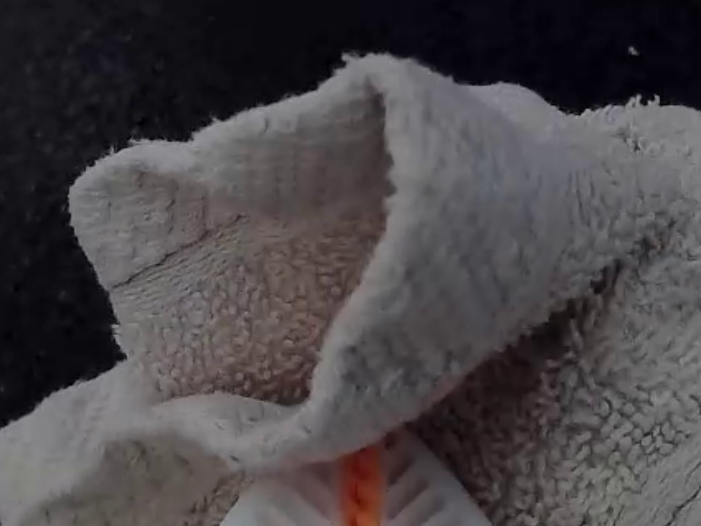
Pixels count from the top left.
**Question:** If I'm looking through this camera, how far away is the spot at pixel column 642, row 355?
**Answer:** about 4.4 inches

**Question:** In this photo, does the spot at pixel column 327, row 263 lie less than 2 inches from the point the shot was taken from? Return a boolean.
**Answer:** false

**Question:** Farther one, the spot at pixel column 418, row 15 or the spot at pixel column 65, row 523?
**Answer:** the spot at pixel column 418, row 15

**Question:** What distance is there between the spot at pixel column 327, row 263 and the spot at pixel column 246, row 322?
**Answer:** about 0.6 inches

